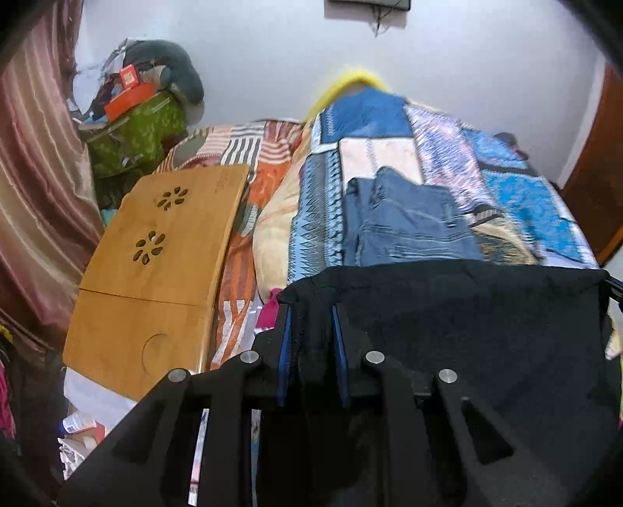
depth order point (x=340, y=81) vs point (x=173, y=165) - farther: Point (x=340, y=81).
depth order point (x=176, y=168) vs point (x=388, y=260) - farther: Point (x=176, y=168).
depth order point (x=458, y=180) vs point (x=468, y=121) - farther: Point (x=468, y=121).
